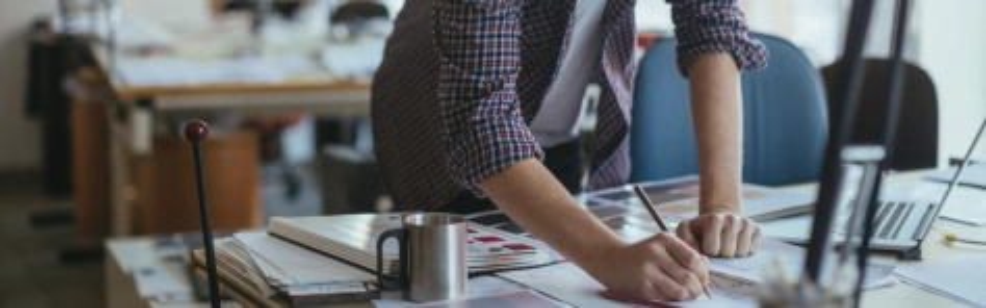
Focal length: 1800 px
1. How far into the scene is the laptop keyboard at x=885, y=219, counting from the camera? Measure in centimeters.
329 cm
